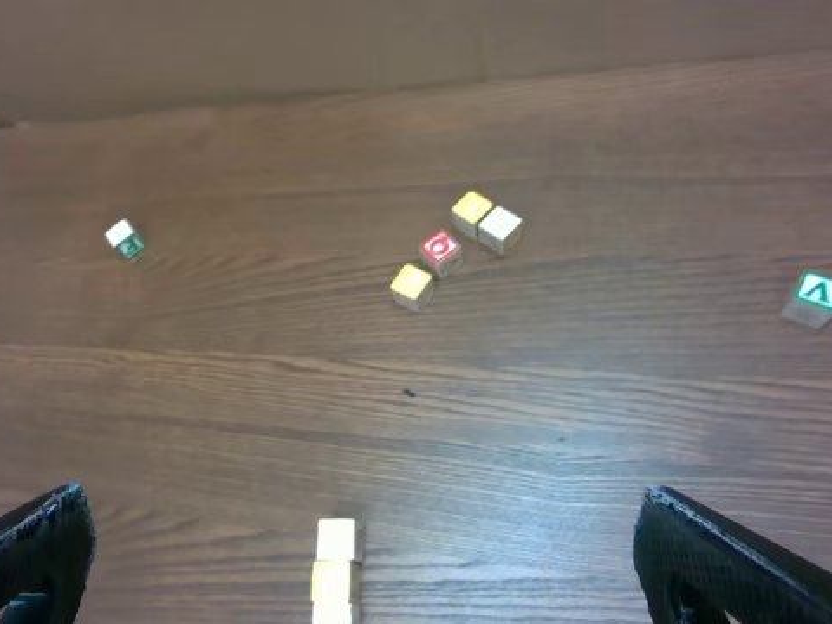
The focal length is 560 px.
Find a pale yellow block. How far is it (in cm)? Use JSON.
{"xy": [337, 574], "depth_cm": 42.9}
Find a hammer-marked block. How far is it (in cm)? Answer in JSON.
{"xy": [413, 285], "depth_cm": 53.6}
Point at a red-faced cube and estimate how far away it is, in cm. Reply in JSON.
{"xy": [441, 250], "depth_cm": 54.6}
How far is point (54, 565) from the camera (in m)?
0.084
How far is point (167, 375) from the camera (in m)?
0.595
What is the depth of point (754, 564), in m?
0.067
